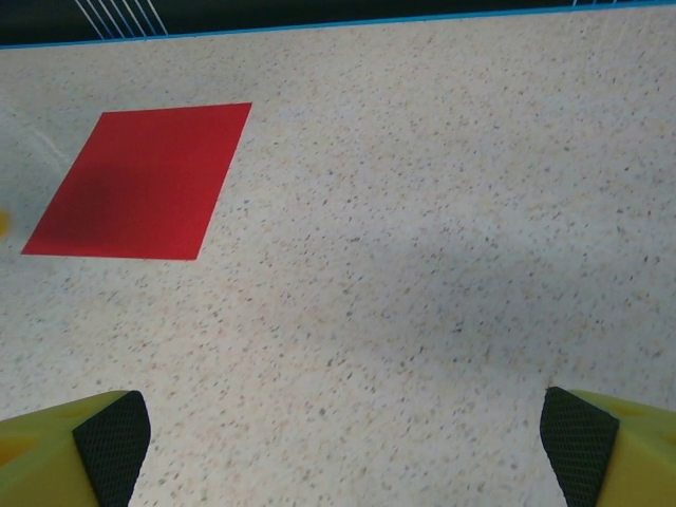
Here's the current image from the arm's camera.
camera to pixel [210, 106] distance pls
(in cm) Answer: 44.3 centimetres
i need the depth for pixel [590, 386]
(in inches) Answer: 9.4 inches
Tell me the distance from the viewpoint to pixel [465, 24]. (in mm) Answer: 428 millimetres
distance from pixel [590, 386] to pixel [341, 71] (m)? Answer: 0.359 metres
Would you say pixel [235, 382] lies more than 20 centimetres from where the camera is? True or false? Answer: True
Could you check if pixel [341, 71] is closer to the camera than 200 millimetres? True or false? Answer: False
